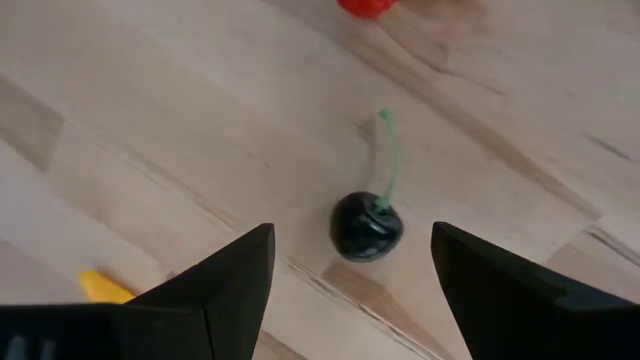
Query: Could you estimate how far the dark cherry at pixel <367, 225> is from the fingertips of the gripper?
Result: 0.6 cm
